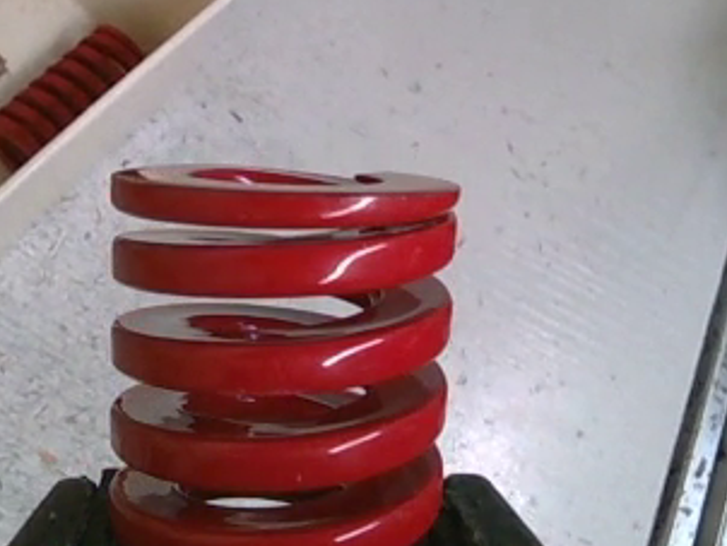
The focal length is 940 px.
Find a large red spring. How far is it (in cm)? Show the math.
Location: (278, 487)
Endpoints: (128, 467), (441, 470)
Apparent span = √((441 − 128)² + (470 − 467)²) = 313 px
Actual span ≈ 2.8 cm
Depth = focal length × actual span ÷ apparent span = 940 × 2.8 ÷ 313 = 8.4 cm
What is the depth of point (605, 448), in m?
0.331
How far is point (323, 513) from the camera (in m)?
0.079
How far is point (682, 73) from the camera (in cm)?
40.0
